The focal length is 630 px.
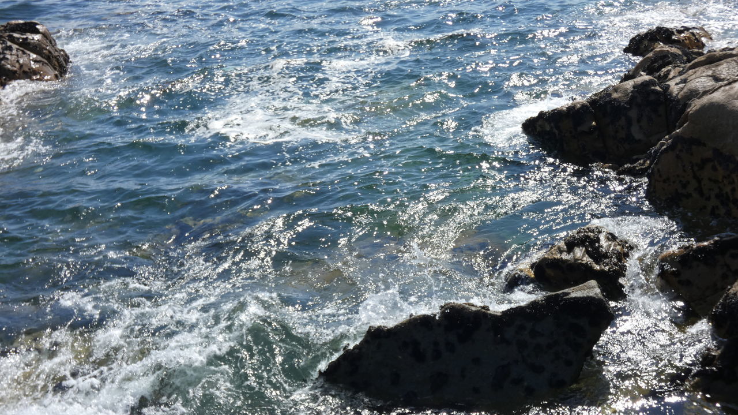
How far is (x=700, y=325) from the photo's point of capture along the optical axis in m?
5.92

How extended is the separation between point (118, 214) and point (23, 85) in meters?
9.03

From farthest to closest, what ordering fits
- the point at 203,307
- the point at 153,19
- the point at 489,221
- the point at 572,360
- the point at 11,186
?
the point at 153,19 > the point at 11,186 > the point at 489,221 > the point at 203,307 > the point at 572,360

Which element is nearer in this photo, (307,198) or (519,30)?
(307,198)

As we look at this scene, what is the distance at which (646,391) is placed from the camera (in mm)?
5188

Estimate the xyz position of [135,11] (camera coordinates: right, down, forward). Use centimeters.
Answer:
(-953, -801, 2575)

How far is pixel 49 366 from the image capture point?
6.86 meters

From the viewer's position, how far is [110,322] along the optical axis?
755 cm

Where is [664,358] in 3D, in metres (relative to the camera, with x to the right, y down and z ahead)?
(2.61, 1.33, 5.56)

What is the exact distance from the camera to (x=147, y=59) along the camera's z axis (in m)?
18.9

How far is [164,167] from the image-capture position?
12203 millimetres

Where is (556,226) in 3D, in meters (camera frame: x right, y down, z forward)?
(2.56, 0.26, 8.62)

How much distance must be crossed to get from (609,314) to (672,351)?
31.0 inches

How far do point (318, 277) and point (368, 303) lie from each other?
1051 millimetres

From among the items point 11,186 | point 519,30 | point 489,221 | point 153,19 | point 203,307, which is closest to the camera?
point 203,307

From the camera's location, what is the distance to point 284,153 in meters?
12.3

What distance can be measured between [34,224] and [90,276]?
245cm

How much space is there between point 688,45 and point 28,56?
1717 cm

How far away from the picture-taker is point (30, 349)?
722 centimetres

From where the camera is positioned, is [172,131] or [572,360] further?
[172,131]

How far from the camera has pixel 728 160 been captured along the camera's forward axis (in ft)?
25.5

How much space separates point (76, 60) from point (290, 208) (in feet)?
43.3
